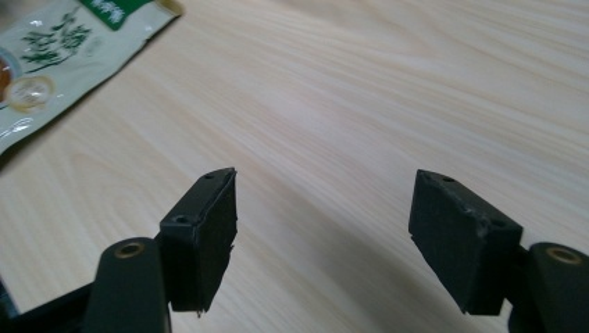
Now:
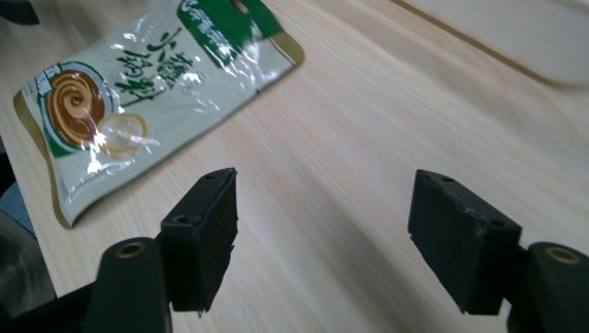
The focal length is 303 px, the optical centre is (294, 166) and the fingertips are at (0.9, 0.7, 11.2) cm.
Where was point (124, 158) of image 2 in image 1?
[34, 112]
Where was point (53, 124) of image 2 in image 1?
out of view
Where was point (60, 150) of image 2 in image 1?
out of view
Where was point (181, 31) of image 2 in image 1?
[79, 8]
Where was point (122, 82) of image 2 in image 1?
[30, 55]
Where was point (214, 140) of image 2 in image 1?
[119, 89]
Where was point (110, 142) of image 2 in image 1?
[19, 101]
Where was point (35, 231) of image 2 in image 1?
out of view
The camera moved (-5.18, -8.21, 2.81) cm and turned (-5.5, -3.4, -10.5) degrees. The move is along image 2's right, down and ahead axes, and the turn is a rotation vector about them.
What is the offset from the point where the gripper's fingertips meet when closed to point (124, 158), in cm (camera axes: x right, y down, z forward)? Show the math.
Match in image 1: (34, 112)
Lens distortion: small
With the camera's turn undone = (34, 112) rotated by (5.5, 3.4, 10.5) degrees = (73, 40)
Shift in y = 40 - 158 = -118 px
Pixels from centre = 40 - 166 = -126 px
Depth = (focal length · move down - pixels from centre · move ahead) / shift = (303 · (-8.21) - (-126) · 2.81) / (-118) = (-2487.63 - (-354.06)) / (-118) = -2133.57 / (-118) = 18.1 cm
Right of the camera = (x - centre x) · depth / focal length = (124 - 294) · 18.1 / 303 = -10.2 cm
Down from the camera = (y - centre y) · depth / focal length = (158 - 166) · 18.1 / 303 = -0.5 cm
From the fingertips = (right, down, depth) - fingertips = (-10.2, -0.5, 18.1) - (0.9, 0.7, 11.2) = (-11.1, -1.2, 6.9) cm
Between the fingers? no
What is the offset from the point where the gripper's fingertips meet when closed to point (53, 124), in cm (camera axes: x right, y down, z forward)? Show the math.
Match in image 1: out of view, so can't triangulate
Estimated depth ≈ 18.5 cm
Right of the camera ≈ -14.9 cm
Down from the camera ≈ -2.6 cm
From the fingertips = (right, down, depth) - fingertips = (-14.9, -2.6, 18.5) - (0.9, 0.7, 11.2) = (-15.8, -3.3, 7.3) cm
Between the fingers? no
